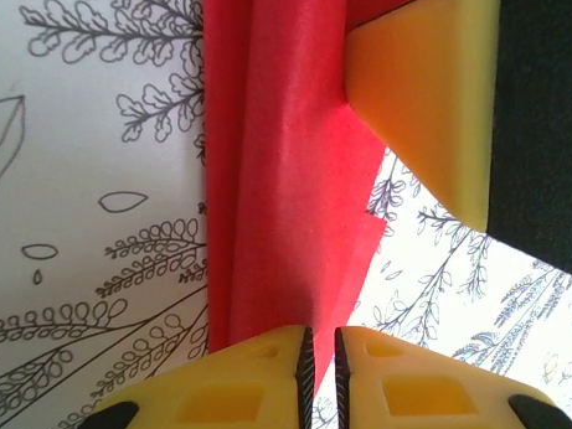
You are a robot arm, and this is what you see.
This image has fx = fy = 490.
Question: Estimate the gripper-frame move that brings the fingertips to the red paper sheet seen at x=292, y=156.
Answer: 0.6 centimeters left, 3.7 centimeters up and 0.8 centimeters forward to get there.

